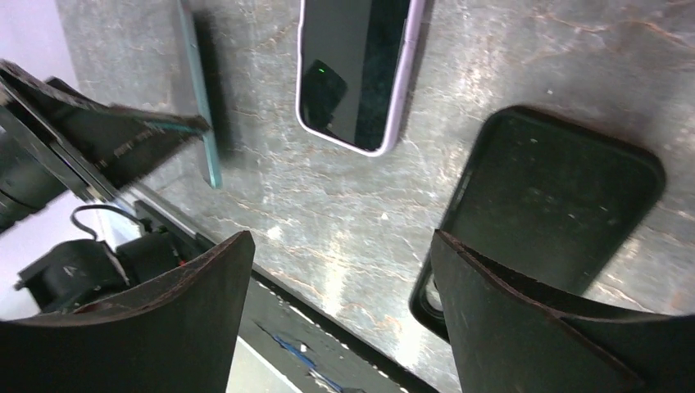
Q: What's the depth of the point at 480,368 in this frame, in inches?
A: approx. 3.7 inches
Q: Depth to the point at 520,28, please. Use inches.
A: approx. 6.1 inches
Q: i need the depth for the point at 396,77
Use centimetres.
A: approx. 18.8 centimetres
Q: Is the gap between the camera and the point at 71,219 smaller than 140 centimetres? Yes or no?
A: yes
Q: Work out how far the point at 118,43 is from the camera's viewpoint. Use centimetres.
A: approx. 39.8 centimetres
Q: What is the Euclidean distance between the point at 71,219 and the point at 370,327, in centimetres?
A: approx. 61.1 centimetres
